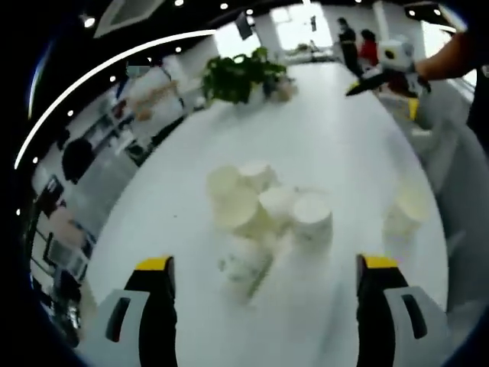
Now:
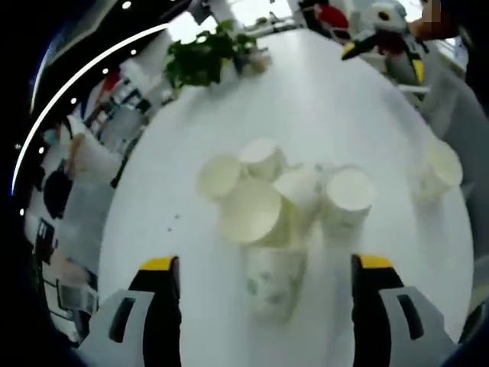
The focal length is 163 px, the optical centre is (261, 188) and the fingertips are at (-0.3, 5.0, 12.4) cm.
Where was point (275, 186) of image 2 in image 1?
[259, 197]
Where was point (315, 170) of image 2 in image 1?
[294, 191]
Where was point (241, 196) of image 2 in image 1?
[232, 199]
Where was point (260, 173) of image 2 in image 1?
[251, 184]
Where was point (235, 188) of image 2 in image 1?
[231, 192]
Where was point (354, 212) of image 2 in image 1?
[308, 225]
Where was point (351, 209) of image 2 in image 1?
[305, 222]
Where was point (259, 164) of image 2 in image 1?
[251, 177]
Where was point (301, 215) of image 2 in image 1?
[273, 223]
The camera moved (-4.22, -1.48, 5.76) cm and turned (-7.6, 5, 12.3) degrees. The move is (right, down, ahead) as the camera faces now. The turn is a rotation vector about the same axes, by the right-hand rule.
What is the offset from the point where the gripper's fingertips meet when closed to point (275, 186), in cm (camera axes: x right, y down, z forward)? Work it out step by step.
In image 1: (259, 197)
Lens distortion: small
Without the rotation = (259, 197) rotated by (7.6, -5, -12.3) degrees = (244, 177)
Parallax in x = 244 - 275 = -31 px
Pixels from centre = 244 - 261 = -17 px
Depth = (focal length * move right - pixels from centre * move ahead) / parallax = (163 * (-4.22) - (-17) * 5.76) / (-31) = (-687.86 - (-97.92)) / (-31) = -589.94 / (-31) = 19.0 cm
Right of the camera = (x - centre x) * depth / focal length = (275 - 261) * 19.0 / 163 = 1.6 cm
Down from the camera = (y - centre y) * depth / focal length = (186 - 188) * 19.0 / 163 = -0.2 cm
Offset = (right, down, depth) - fingertips = (1.6, -0.2, 19.0) - (-0.3, 5.0, 12.4) = (1.9, -5.2, 6.6) cm
Between the fingers? no
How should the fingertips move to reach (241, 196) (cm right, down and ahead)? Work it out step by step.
In image 1: (232, 199)
Lens distortion: small
Without the rotation = (232, 199) rotated by (7.6, -5, -12.3) degrees = (218, 185)
Parallax in x = 218 - 241 = -23 px
Pixels from centre = 218 - 261 = -43 px
Depth = (focal length * move right - pixels from centre * move ahead) / parallax = (163 * (-4.22) - (-43) * 5.76) / (-23) = (-687.86 - (-247.68)) / (-23) = -440.18 / (-23) = 19.1 cm
Right of the camera = (x - centre x) * depth / focal length = (241 - 261) * 19.1 / 163 = -2.3 cm
Down from the camera = (y - centre y) * depth / focal length = (196 - 188) * 19.1 / 163 = 0.9 cm
Offset = (right, down, depth) - fingertips = (-2.3, 0.9, 19.1) - (-0.3, 5.0, 12.4) = (-2.0, -4.1, 6.7) cm
Between the fingers? no
